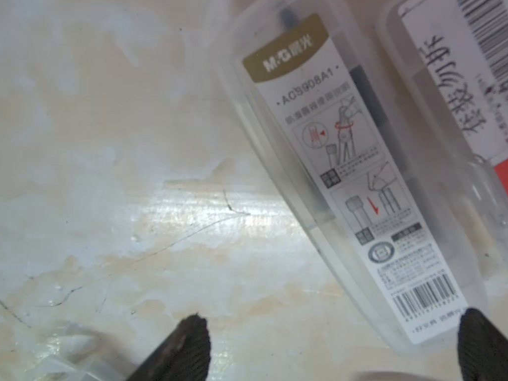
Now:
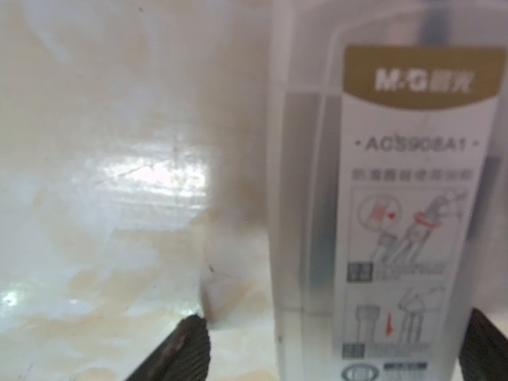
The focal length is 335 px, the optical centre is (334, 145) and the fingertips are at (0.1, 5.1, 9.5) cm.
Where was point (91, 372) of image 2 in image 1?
[146, 304]
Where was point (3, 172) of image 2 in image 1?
[98, 143]
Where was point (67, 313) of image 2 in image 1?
[131, 251]
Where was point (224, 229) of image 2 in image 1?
[238, 173]
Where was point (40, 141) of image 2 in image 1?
[122, 118]
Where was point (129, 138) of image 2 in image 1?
[174, 112]
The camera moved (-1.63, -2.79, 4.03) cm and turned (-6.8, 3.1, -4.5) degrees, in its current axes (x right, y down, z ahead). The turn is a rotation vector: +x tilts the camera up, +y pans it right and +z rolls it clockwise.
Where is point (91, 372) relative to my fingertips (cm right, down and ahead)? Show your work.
Same point in image 1: (146, 304)
Lens distortion: small
Corrected for the turn = (146, 304) rotated by (6.8, -3.1, 4.5) degrees = (120, 247)
Disparity in y = 247 - 372 = -125 px
Pixels from centre = 247 - 145 = 102 px
Depth = (focal length * move down - pixels from centre * move ahead) / disparity = (335 * (-2.79) - 102 * 4.03) / (-125) = (-934.65 - 411.06) / (-125) = -1345.71 / (-125) = 10.8 cm
Right of the camera ~ -7.9 cm
Down from the camera ~ 6.8 cm
Offset = (right, down, depth) - fingertips = (-7.9, 6.8, 10.8) - (0.1, 5.1, 9.5) = (-8.0, 1.7, 1.3) cm
Would the fingertips close on that exact spot? no
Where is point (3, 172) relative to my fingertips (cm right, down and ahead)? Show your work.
Same point in image 1: (98, 143)
Lens distortion: small
Corrected for the turn = (98, 143) rotated by (6.8, -3.1, 4.5) degrees = (69, 82)
Disparity in y = 82 - 172 = -90 px
Pixels from centre = 82 - 145 = -63 px
Depth = (focal length * move down - pixels from centre * move ahead) / disparity = (335 * (-2.79) - (-63) * 4.03) / (-90) = (-934.65 - (-253.89)) / (-90) = -680.76 / (-90) = 7.6 cm
Right of the camera = (x - centre x) * depth / focal length = (3 - 334) * 7.6 / 335 = -7.5 cm
Down from the camera = (y - centre y) * depth / focal length = (172 - 145) * 7.6 / 335 = 0.6 cm
Offset = (right, down, depth) - fingertips = (-7.5, 0.6, 7.6) - (0.1, 5.1, 9.5) = (-7.6, -4.5, -1.9) cm
Would the fingertips close on that exact spot? no
